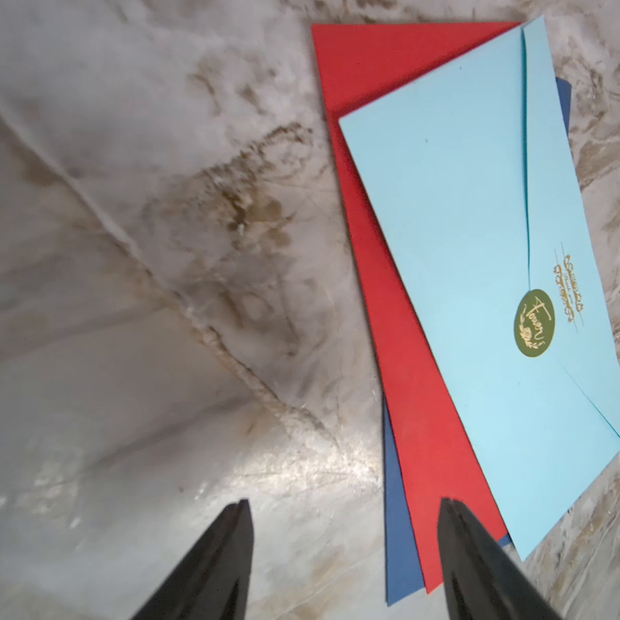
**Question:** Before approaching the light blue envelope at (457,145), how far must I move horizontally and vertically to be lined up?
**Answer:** Right 1.9 inches, up 3.3 inches

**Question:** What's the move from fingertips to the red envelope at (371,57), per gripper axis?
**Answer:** Right 0.4 inches, up 4.4 inches, forward 3.5 inches

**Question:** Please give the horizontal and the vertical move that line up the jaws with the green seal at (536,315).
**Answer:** Right 3.8 inches, up 0.4 inches

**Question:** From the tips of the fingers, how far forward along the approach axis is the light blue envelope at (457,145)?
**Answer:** 3.9 inches

